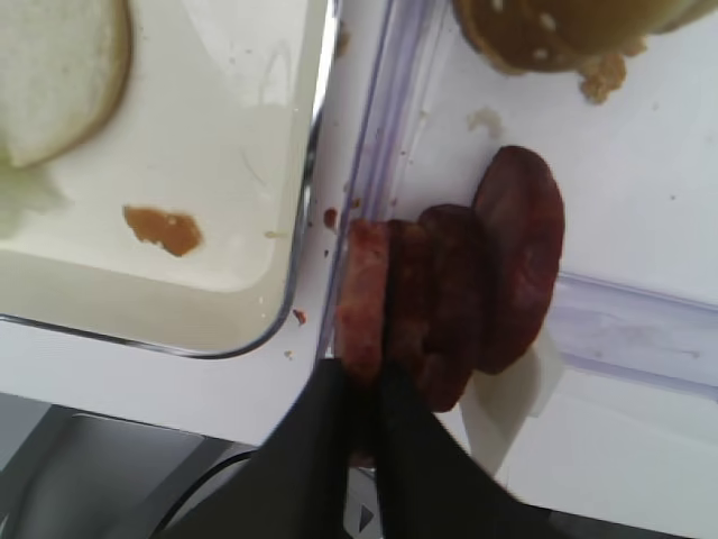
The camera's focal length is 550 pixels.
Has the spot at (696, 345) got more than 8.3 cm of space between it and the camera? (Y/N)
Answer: Y
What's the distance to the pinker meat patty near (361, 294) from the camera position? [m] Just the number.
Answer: 0.117
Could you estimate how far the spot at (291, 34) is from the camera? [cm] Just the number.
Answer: 15.3
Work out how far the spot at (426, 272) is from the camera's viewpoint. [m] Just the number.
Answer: 0.133
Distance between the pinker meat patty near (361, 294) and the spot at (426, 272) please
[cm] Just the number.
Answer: 2.3
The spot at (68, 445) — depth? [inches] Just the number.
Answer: 16.5
